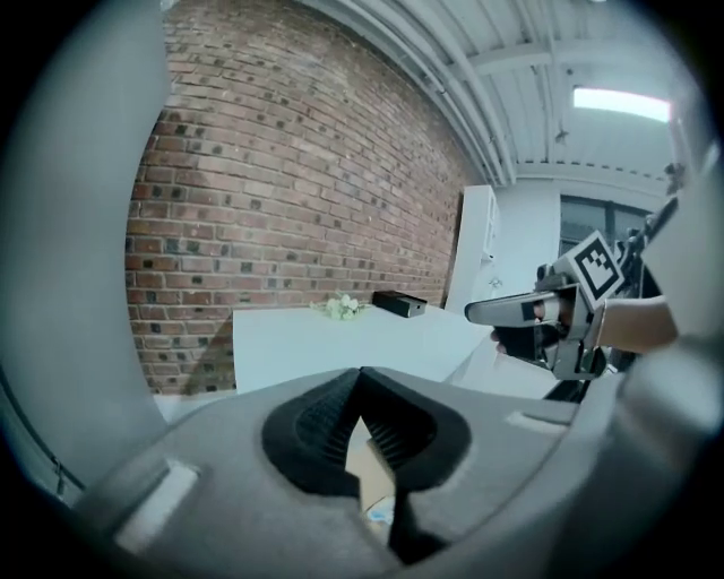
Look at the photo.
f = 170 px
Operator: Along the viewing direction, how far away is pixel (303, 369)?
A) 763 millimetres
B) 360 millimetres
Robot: B)
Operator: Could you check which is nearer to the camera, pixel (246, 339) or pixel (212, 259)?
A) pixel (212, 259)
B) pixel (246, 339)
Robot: B)
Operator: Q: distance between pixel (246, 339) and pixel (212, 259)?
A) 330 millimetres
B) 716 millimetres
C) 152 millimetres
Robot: A)
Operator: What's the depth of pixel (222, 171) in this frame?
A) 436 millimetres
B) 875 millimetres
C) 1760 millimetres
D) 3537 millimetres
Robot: A)
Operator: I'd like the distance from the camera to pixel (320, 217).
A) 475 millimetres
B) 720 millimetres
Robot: B)
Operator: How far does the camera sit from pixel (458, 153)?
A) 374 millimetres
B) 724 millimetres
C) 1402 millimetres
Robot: C)
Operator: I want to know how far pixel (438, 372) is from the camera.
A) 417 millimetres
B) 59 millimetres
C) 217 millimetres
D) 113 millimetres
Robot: A)
